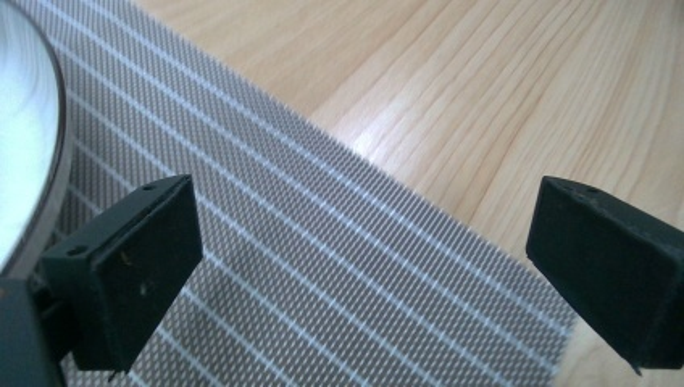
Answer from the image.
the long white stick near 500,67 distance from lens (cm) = can't see any long white stick
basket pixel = not in view
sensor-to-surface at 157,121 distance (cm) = 13.7
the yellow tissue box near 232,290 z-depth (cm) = no yellow tissue box in this image
